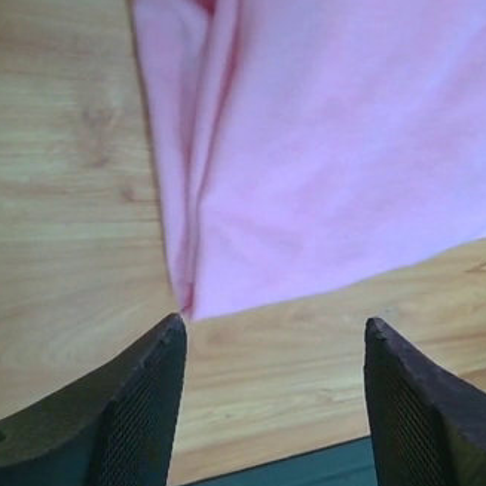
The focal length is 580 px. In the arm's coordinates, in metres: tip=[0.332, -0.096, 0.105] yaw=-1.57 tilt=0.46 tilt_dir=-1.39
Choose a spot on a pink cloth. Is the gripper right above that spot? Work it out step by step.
Pink cloth: pixel (384, 72)
Going straight down, the gripper lands at: (163, 143)
Gap right in the image ≈ 0.081 m
Gap up in the image ≈ 0.018 m
Image right, in the arm's axes = (cos(yaw), sin(yaw)) = (cos(-1.57), sin(-1.57)) = (0.001, -1.000)
Image up, in the arm's axes = (-sin(yaw), cos(yaw)) = (1.000, 0.001)
Move = gap right × image right + gap up × image up = 0.081 × (0.001, -1.000) + 0.018 × (1.000, 0.001) = (0.018, -0.081) m
Target = tip + move = (0.332, -0.096) + (0.018, -0.081) = (0.350, -0.177) m
Length of the move = √(0.018² + (-0.081)²) = 0.083 m
Lined up (within 0.02 m)? 0.083 ≥ 0.02, so no
